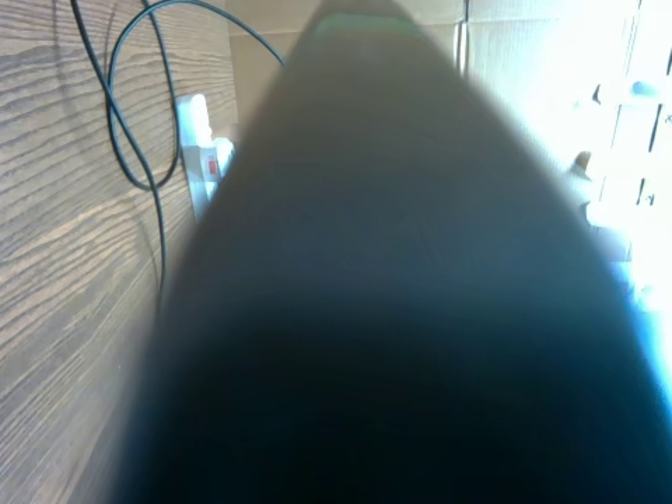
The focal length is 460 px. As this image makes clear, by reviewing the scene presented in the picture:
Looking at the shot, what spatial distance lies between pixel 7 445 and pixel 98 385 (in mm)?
100

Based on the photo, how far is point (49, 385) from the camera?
0.296 metres

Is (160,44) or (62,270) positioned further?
(160,44)

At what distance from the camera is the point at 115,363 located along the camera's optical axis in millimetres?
386

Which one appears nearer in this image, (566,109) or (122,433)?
(122,433)

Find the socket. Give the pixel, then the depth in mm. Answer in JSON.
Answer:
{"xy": [205, 147], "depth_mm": 560}

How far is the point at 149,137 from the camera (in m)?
0.473

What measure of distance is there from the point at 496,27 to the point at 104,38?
717mm

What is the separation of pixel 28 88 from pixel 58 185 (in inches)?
2.57

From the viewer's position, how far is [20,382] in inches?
10.60

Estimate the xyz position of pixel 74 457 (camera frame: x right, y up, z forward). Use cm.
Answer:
(-19.0, -14.9, 32.1)

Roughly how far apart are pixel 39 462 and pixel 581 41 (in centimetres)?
101.5

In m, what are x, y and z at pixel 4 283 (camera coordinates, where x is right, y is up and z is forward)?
(-0.195, -0.019, 0.259)

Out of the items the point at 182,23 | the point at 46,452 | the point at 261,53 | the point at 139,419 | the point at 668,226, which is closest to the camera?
the point at 46,452

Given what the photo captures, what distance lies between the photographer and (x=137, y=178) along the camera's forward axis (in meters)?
0.442

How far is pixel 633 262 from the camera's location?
1.041 m

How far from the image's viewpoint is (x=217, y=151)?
1.839 ft

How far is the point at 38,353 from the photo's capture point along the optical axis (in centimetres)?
28.6
